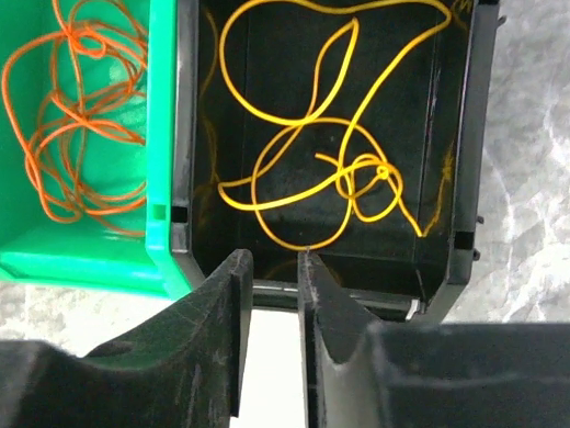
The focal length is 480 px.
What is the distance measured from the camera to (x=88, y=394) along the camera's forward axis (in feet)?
0.13

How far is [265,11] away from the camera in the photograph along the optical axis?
0.818ft

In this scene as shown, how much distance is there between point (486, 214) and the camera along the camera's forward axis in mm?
252

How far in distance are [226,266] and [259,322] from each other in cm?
16.5

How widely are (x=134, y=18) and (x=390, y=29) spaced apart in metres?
0.14

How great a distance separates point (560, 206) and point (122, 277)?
0.23m

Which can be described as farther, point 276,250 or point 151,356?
point 276,250

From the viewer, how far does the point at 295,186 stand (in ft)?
0.85

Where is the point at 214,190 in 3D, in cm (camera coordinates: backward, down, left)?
(-21.7, -1.1, 3.2)

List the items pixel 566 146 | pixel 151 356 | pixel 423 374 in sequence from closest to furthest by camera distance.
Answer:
pixel 423 374
pixel 151 356
pixel 566 146

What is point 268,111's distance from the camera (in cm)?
25.7

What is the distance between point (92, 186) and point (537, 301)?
0.26 meters

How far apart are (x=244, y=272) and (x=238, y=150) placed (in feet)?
0.45

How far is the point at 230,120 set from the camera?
0.763 feet

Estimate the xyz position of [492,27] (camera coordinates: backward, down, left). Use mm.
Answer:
(-165, -66, -74)

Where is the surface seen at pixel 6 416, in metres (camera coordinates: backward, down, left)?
(-0.031, 0.013, 0.018)

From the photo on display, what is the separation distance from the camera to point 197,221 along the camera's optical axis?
0.654 feet

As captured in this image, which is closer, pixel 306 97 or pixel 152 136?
pixel 152 136

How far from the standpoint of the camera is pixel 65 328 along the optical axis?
304 millimetres

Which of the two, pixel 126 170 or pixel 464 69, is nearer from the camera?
pixel 464 69

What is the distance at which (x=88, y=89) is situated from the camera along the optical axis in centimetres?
27.0

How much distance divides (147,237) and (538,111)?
0.662ft

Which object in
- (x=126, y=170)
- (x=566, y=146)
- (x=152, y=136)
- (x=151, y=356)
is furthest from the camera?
(x=126, y=170)
